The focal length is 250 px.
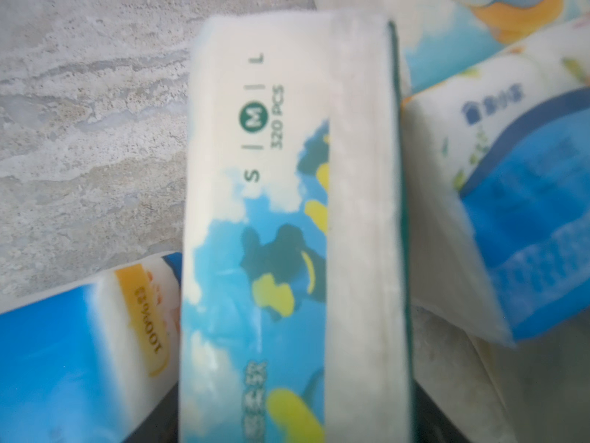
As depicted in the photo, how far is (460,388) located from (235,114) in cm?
19.9

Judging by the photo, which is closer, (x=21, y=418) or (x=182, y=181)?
(x=21, y=418)

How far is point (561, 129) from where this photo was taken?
2.39 inches

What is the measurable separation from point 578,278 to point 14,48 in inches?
10.15

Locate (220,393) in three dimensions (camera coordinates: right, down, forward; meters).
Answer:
(-0.016, 0.035, 0.054)

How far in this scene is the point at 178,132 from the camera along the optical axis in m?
0.145

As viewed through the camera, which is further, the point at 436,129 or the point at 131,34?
the point at 131,34

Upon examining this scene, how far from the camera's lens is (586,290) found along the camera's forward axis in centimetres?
6.0

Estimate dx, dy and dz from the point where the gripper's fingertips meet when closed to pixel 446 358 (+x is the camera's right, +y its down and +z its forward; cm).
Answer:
(9.4, 3.1, 6.1)

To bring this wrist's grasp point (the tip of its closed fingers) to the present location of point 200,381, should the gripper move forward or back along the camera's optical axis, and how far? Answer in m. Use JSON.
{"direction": "back", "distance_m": 0.040}

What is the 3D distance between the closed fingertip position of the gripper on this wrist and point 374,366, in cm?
4.9

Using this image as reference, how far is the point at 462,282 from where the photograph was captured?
0.066 meters

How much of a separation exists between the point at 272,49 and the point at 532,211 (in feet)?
0.245

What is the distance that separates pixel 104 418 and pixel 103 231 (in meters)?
0.095

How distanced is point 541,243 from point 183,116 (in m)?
0.165

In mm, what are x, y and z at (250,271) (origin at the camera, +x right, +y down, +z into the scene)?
(-10, 11, 56)

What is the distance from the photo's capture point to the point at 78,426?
7.3 centimetres

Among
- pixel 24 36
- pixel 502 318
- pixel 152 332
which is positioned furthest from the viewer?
pixel 24 36

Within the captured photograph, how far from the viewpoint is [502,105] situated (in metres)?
0.060

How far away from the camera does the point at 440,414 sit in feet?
0.207

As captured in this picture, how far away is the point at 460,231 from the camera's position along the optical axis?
61 millimetres

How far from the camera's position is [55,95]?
0.140 metres

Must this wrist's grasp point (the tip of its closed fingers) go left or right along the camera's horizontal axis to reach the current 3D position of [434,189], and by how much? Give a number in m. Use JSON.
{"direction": "right", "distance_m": 0.033}

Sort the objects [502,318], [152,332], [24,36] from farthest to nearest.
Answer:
1. [24,36]
2. [152,332]
3. [502,318]

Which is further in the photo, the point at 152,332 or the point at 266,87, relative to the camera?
the point at 152,332

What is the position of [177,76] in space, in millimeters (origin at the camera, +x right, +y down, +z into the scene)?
(-69, -79, 146)
